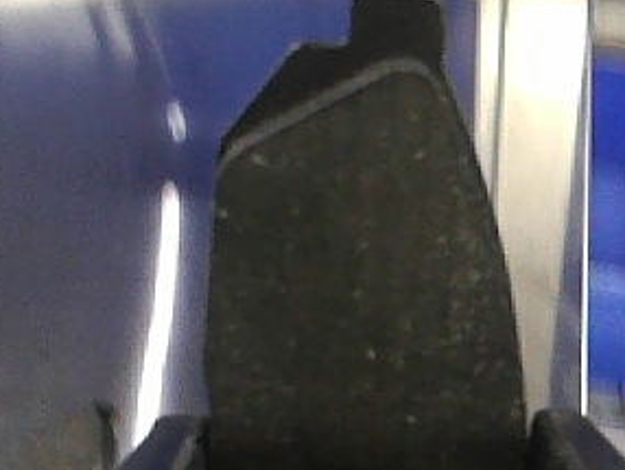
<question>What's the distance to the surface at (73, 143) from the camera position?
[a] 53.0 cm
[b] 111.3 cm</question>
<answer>[a] 53.0 cm</answer>
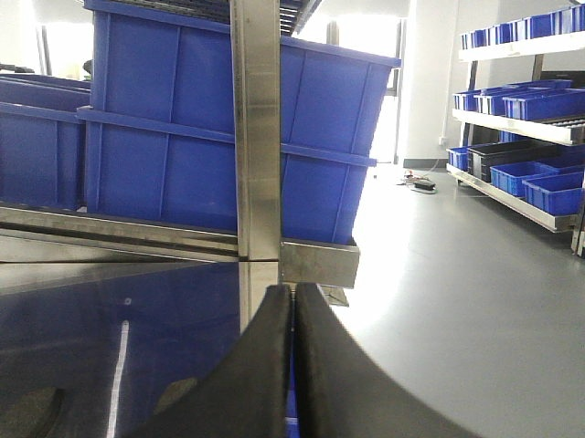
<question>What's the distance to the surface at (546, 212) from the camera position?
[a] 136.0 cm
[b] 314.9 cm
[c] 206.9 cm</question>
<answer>[b] 314.9 cm</answer>
